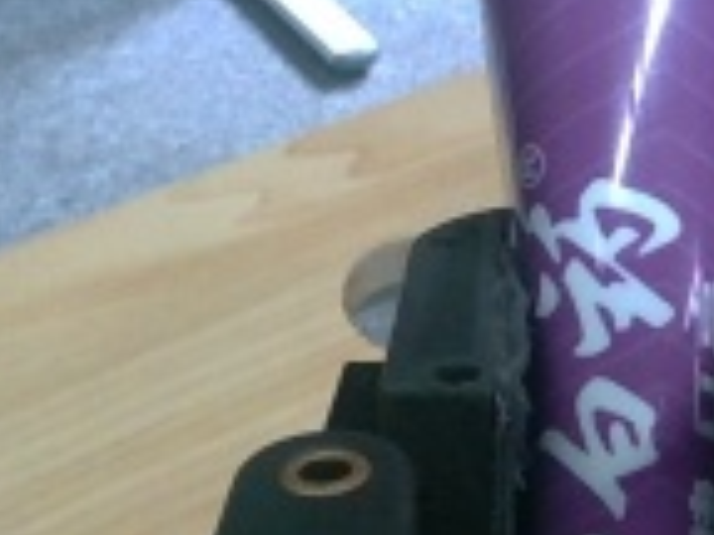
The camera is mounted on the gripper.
The z-distance from the camera to point (701, 220) is 8.5 cm.
The z-distance from the camera to point (185, 215) is 33.0 cm.
The z-distance from the camera to point (12, 200) is 127.8 cm.
The z-distance from the camera to point (577, 260) is 8.6 cm.
The z-distance from the camera to point (52, 309) is 30.2 cm.
The z-distance from the camera to point (622, 205) is 8.5 cm.
Point (681, 284) sits 8.4 cm from the camera.
The distance separating point (185, 215) and point (577, 260) is roughly 25.4 cm.
